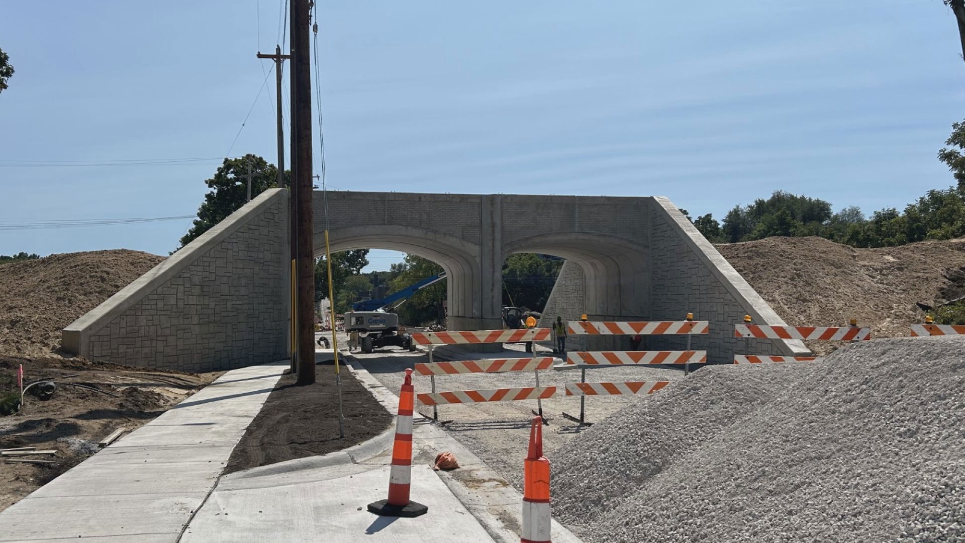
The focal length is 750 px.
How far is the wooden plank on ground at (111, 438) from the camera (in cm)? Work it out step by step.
Edges: (99, 446), (125, 427)
Physical size ≈ 43.1 cm
Size in pixels = √((125 - 99)² + (446 - 427)²) = 32 px
Depth = focal length × physical size / size in pixels = 750 × 43.1 / 32 = 1010.2 cm
